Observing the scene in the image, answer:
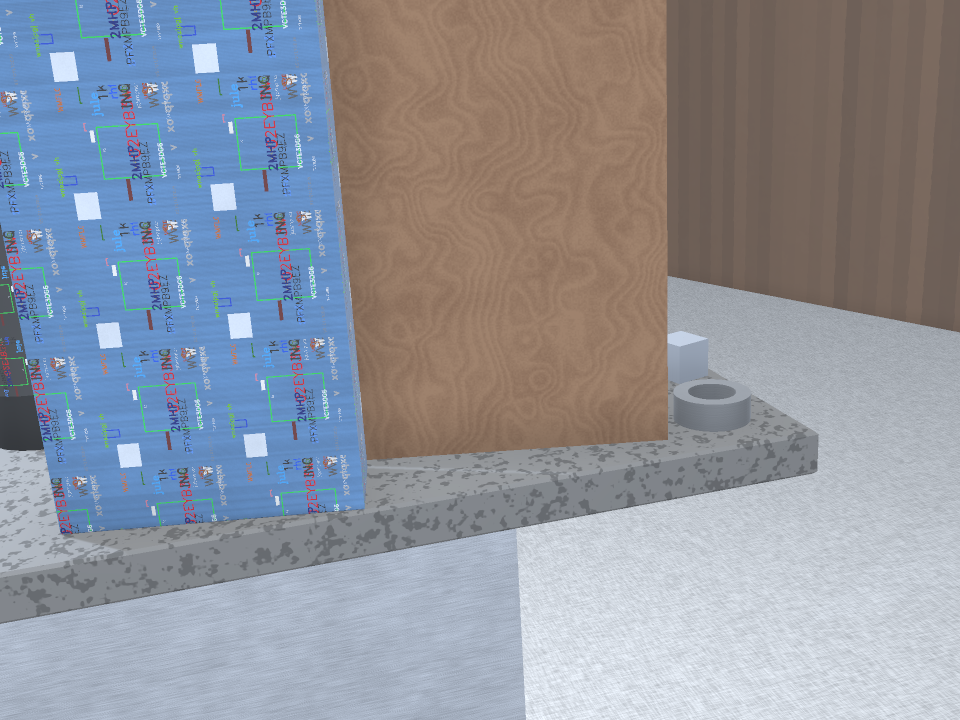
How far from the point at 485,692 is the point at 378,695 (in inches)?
6.22

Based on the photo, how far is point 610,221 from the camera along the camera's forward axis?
2.129 feet

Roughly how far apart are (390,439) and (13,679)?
90.9cm

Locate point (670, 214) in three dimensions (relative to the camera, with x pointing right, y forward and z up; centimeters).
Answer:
(89.2, 499.9, 68.1)

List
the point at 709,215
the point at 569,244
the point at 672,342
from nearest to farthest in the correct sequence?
1. the point at 569,244
2. the point at 672,342
3. the point at 709,215

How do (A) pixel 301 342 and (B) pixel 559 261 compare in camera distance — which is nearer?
(A) pixel 301 342

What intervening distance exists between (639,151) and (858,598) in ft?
6.16

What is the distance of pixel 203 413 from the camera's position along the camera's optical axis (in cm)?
59.4

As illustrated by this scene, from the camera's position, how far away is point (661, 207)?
647 mm

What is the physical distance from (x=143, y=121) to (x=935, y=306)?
156.76 inches

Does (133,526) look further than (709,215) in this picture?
No

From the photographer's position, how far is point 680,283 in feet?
16.23

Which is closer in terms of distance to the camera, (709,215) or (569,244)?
(569,244)

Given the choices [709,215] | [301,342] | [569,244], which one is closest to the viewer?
[301,342]

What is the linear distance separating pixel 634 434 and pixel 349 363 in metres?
0.20

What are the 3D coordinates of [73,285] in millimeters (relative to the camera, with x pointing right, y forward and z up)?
(-216, 567, 40)

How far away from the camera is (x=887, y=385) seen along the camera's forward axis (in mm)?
3489

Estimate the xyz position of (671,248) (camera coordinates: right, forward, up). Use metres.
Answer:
(0.905, 5.043, 0.527)

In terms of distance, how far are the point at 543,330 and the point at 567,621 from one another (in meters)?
1.67

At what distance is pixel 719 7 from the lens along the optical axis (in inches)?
177.64

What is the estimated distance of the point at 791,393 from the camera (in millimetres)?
3468

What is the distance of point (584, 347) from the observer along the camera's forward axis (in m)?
0.67

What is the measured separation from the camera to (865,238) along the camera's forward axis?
4.21 m
